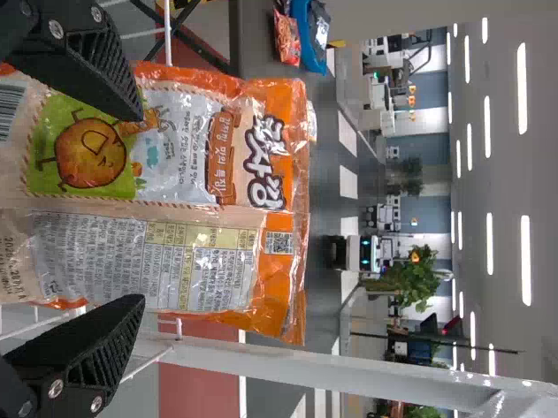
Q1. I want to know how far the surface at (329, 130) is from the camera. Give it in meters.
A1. About 5.150 m from the camera.

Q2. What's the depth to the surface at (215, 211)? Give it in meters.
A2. I'd say 0.189 m.

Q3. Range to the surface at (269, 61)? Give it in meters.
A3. That's 1.125 m.

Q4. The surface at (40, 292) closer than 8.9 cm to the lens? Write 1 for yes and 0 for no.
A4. 0

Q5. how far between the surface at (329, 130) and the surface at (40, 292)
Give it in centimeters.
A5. It comes to 518.8 cm.

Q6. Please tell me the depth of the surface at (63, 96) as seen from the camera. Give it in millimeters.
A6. The depth is 178 mm.

